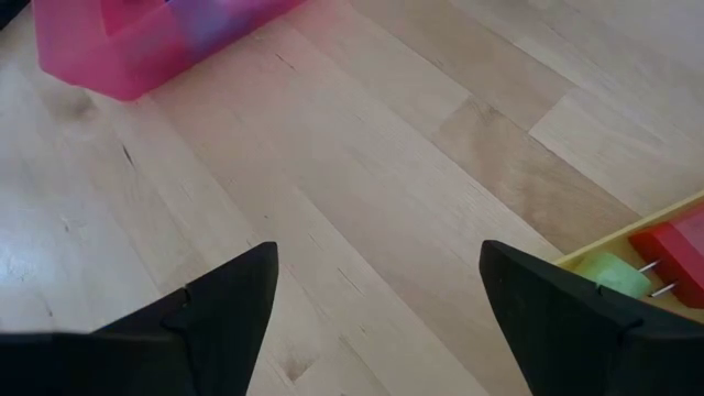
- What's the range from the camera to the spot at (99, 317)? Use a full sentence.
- The spot at (99, 317) is at a depth of 11.7 in.
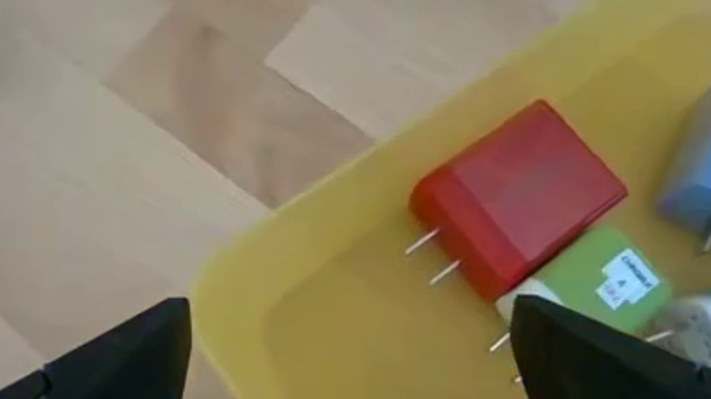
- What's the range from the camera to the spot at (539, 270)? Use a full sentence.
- The spot at (539, 270) is at a depth of 7.2 in.
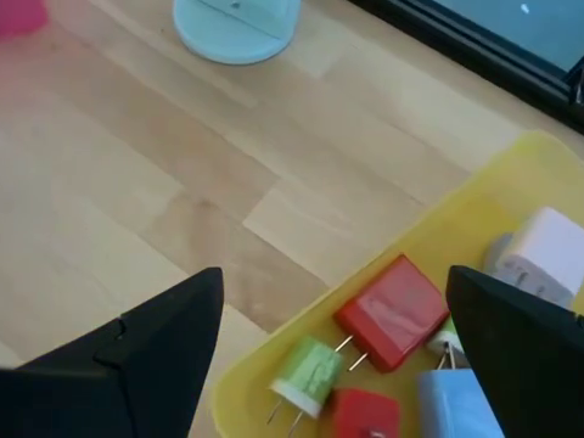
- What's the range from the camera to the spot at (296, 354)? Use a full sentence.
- The spot at (296, 354) is at a depth of 8.5 in.
